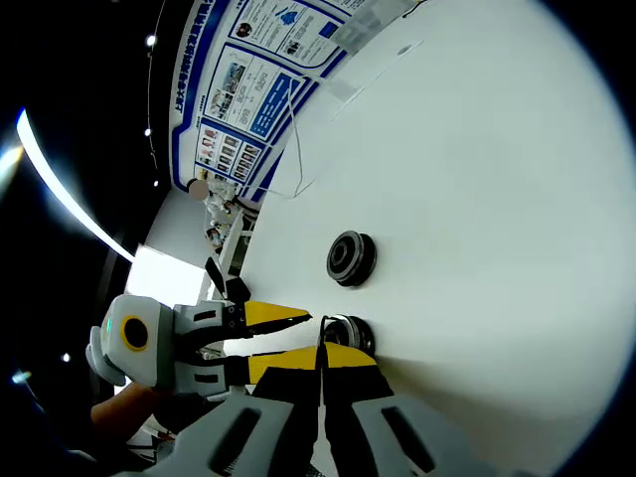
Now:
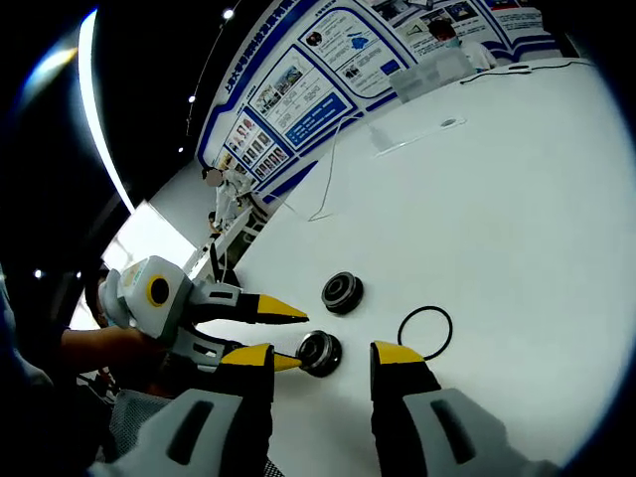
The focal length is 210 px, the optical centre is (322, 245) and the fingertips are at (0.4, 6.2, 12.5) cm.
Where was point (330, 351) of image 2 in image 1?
[357, 339]
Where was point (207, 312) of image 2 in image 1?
[199, 339]
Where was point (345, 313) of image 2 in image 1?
[362, 282]
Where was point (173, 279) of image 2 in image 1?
[147, 315]
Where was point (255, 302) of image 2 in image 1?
[242, 314]
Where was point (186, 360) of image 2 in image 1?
[196, 395]
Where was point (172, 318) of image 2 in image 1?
[163, 357]
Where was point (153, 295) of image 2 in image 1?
[130, 340]
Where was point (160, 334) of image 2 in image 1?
[156, 378]
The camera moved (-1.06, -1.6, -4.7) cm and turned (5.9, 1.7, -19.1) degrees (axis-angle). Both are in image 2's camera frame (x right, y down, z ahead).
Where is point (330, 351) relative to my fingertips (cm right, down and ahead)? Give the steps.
Same point in image 1: (357, 339)
Lens distortion: too large to triangulate
Depth by eye ≈ 16.2 cm
Right of the camera ≈ 0.7 cm
Down from the camera ≈ 9.0 cm
From the fingertips = (right, down, depth) − fingertips = (0.7, 9.0, 16.2) − (0.4, 6.2, 12.5) = (0.3, 2.8, 3.7) cm
Between the fingers? no
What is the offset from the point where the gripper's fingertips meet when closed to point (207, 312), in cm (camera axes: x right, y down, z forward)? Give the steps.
Same point in image 1: (199, 339)
Lens distortion: too large to triangulate
Depth by eye ≈ 18.0 cm
Right of the camera ≈ -11.5 cm
Down from the camera ≈ 6.7 cm
From the fingertips = (right, down, depth) − fingertips = (-11.5, 6.7, 18.0) − (0.4, 6.2, 12.5) = (-11.9, 0.5, 5.5) cm
Between the fingers? no
